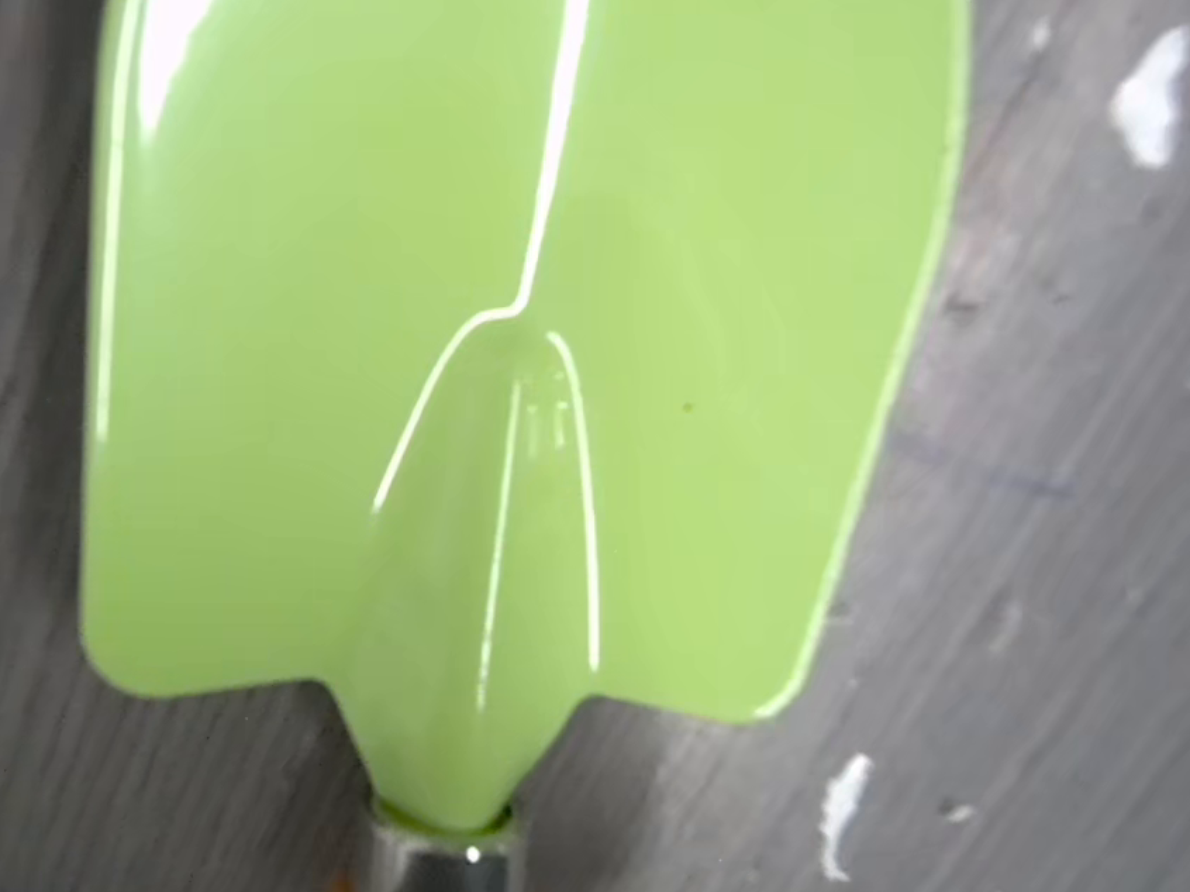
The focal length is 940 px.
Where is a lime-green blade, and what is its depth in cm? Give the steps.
Location: (537, 30)
Opposite edges: (95, 246), (931, 272)
Size in pixels = √((931 − 95)² + (272 − 246)²) = 836 px
True size ≈ 7.1 cm
Distance = focal length × true size / size in pixels = 940 × 7.1 / 836 = 8.0 cm
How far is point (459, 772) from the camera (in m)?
0.085
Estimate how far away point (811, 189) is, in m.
0.080
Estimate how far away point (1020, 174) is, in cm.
8.8
